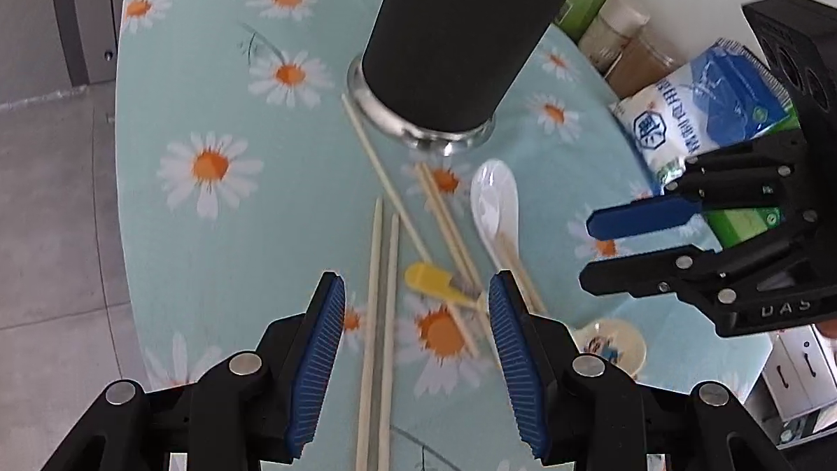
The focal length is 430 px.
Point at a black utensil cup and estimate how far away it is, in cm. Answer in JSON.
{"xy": [467, 8], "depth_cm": 22.1}
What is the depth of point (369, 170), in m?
0.268
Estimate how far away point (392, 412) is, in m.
0.183
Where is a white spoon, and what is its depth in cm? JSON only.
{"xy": [495, 198], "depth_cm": 26.1}
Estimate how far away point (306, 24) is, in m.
0.337
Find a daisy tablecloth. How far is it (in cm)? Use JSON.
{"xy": [222, 44], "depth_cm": 29.1}
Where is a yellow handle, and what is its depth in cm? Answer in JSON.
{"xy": [434, 279], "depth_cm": 22.8}
